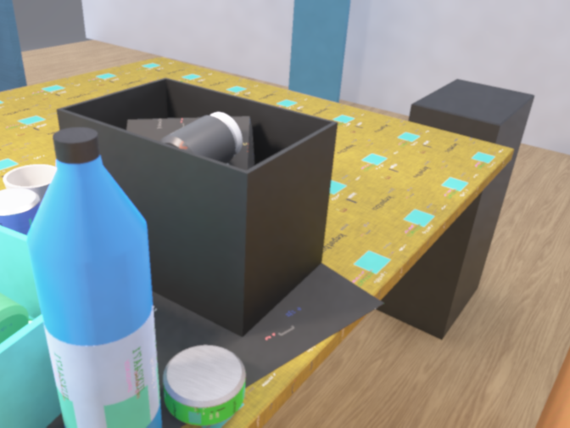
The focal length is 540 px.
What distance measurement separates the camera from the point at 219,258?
24.49 inches

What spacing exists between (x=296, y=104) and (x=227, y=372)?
1016 millimetres

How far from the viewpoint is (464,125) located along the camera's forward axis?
1.598 m

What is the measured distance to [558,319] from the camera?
6.834 feet

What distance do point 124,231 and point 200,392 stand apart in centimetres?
21.9

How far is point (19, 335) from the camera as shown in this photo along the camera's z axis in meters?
0.466

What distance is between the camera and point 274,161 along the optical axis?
0.588 m

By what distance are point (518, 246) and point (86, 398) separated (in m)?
2.434

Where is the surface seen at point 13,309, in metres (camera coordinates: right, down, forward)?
(-0.252, 0.089, 0.496)

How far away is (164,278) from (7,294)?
0.632 ft

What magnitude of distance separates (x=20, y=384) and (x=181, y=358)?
157mm

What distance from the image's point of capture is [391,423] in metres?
1.607

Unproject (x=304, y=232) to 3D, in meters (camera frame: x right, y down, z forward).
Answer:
(0.025, 0.024, 0.715)

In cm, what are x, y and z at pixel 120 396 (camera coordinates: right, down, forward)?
(-13.8, 15.2, 44.8)

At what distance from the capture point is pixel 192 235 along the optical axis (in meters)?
0.632

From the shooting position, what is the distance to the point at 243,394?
0.559 meters

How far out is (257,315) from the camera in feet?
2.205
